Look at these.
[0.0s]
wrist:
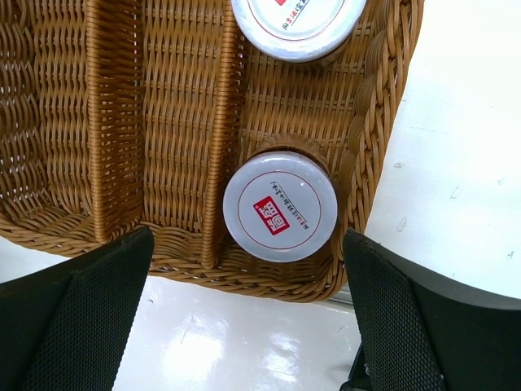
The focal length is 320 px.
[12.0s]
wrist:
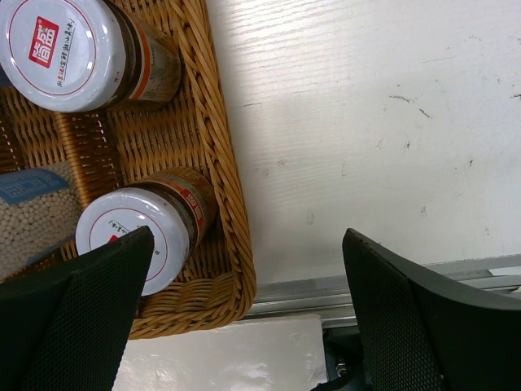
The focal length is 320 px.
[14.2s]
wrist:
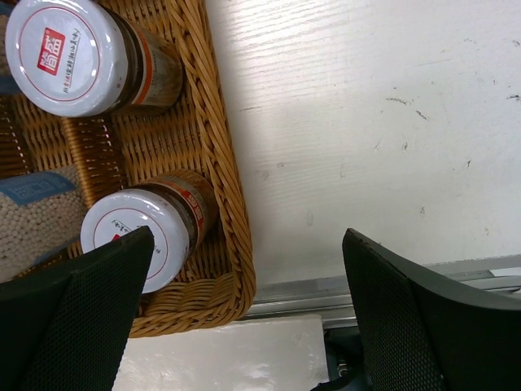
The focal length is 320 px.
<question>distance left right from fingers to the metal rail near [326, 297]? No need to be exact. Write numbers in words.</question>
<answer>seven centimetres right</answer>
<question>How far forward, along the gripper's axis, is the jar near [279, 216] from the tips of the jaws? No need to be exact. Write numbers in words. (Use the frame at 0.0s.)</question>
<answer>two centimetres</answer>
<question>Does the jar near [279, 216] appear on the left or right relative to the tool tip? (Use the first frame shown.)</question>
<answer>right</answer>
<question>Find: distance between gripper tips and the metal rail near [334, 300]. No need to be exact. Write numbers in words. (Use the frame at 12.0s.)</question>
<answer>seventeen centimetres</answer>
